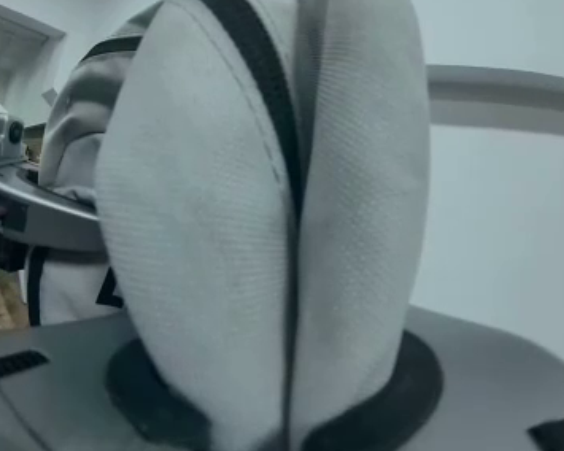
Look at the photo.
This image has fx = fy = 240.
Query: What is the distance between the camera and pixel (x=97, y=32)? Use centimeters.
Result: around 110 centimeters
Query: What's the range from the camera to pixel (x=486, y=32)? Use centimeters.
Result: around 43 centimeters
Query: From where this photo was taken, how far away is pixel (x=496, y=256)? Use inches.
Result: around 26 inches
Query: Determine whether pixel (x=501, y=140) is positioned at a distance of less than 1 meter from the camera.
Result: yes
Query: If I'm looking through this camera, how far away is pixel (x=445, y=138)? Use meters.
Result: around 0.66 meters
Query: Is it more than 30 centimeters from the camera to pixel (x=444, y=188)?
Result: yes
